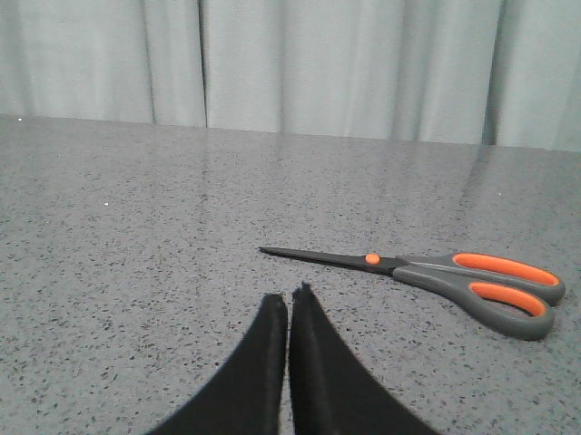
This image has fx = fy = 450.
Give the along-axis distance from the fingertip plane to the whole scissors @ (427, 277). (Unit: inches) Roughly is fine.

6

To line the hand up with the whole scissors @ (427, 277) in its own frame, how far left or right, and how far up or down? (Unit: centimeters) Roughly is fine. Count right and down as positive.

[9, 8]

